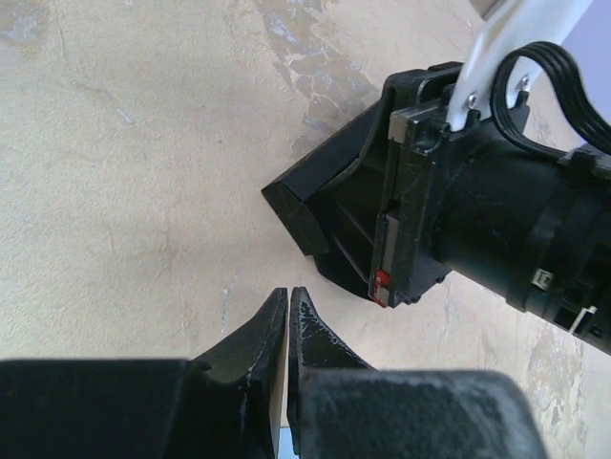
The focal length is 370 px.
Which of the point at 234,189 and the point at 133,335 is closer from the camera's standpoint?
the point at 133,335

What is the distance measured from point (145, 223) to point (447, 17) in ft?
1.351

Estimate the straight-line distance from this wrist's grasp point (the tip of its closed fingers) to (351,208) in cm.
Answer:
7.0

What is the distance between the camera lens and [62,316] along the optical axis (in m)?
0.166

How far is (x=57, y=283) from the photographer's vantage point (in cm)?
16.7

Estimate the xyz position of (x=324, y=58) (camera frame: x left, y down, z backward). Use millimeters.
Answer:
(-11, -138, -293)

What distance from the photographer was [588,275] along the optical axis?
11.1 centimetres

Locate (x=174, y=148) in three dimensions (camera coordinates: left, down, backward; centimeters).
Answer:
(7.7, -4.8, -21.0)

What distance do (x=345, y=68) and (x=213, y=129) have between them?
0.139 meters

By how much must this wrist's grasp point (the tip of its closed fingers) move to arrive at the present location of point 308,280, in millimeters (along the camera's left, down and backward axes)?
(-7, 7, -99)

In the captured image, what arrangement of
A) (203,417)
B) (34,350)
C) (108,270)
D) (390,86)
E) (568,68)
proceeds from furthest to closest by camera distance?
(108,270)
(34,350)
(390,86)
(568,68)
(203,417)

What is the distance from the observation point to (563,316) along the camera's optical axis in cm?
12.1

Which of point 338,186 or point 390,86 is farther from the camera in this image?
point 338,186

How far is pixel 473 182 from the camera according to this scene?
5.27 inches

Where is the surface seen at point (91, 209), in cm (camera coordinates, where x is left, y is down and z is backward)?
(10.7, -1.1, -18.0)

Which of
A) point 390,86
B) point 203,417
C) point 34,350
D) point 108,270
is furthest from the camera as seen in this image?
point 108,270

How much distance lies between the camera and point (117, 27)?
20.4 cm

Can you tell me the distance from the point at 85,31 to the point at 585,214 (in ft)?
0.789

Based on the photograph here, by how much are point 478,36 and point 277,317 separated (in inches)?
4.10

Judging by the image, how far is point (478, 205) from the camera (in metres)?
0.131

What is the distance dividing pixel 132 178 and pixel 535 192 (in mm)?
184

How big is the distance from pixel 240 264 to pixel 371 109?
16.0 centimetres

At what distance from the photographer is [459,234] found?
0.449 ft

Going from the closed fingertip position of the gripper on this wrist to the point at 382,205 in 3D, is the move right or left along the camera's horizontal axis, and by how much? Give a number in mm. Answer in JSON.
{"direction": "right", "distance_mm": 39}

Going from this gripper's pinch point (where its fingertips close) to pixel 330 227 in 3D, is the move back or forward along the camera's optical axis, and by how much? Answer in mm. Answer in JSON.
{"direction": "forward", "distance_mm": 72}

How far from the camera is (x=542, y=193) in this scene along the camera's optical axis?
0.395ft

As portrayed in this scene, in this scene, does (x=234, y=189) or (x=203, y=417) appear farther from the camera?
(x=234, y=189)
